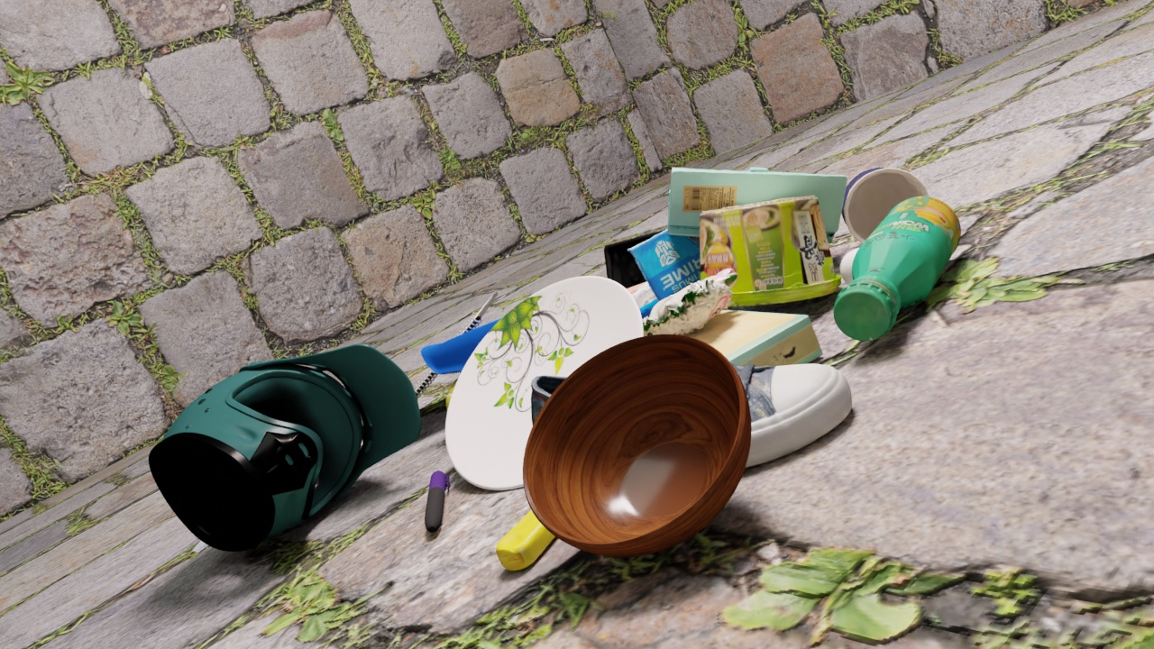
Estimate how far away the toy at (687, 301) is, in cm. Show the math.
Edges: (643, 327), (737, 278)
Real span ≈ 9.6 cm
Apparent span = √((737 - 643)² + (327 - 278)²) = 106 px
Focal length ≈ 830 px
Depth = focal length · real span / apparent span = 830 · 9.6 / 106 = 75.2 cm
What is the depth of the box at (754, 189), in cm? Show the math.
Edges: (668, 201), (842, 204)
Real span ≈ 19.3 cm
Apparent span = √((842 - 668)² + (204 - 201)²) = 174 px
Depth = focal length · real span / apparent span = 830 · 19.3 / 174 = 92.1 cm
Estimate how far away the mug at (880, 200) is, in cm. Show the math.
Edges: (848, 230), (919, 179)
Real span ≈ 9.6 cm
Apparent span = √((919 - 848)² + (230 - 179)²) = 87 px
Depth = focal length · real span / apparent span = 830 · 9.6 / 87 = 91.6 cm
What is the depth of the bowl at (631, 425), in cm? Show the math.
Edges: (525, 445), (750, 445)
Real span ≈ 13.9 cm
Apparent span = 750 - 525 = 225 px
Depth = focal length · real span / apparent span = 830 · 13.9 / 225 = 51.3 cm
